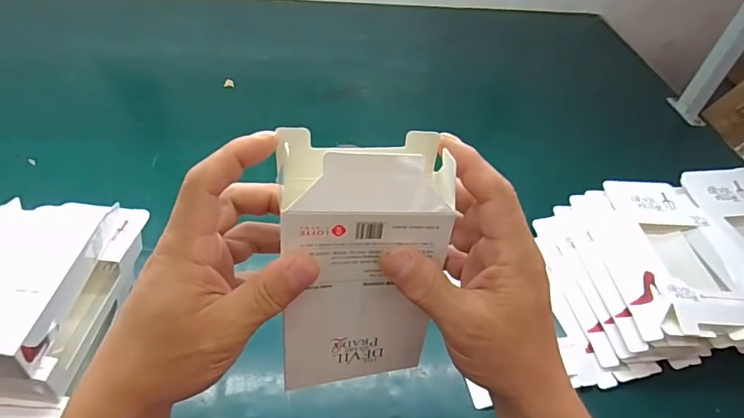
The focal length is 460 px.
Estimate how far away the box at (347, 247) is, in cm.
27.9
